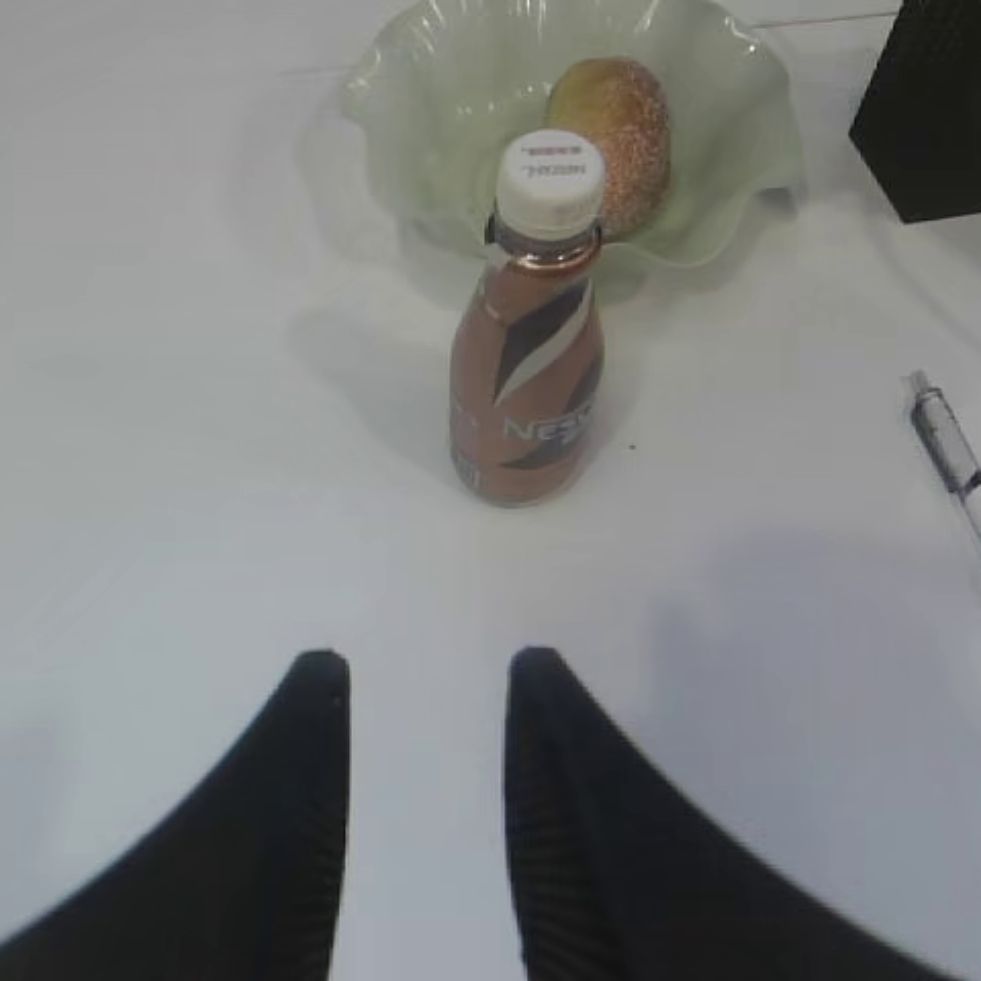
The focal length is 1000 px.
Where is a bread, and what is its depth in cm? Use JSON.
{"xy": [612, 113], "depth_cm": 46.9}
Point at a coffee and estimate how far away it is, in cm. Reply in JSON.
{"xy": [530, 368], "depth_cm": 35.1}
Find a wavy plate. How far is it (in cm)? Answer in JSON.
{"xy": [448, 84], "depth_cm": 54.2}
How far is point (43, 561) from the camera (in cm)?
42.0
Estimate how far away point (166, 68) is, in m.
0.593
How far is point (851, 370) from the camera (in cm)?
46.3
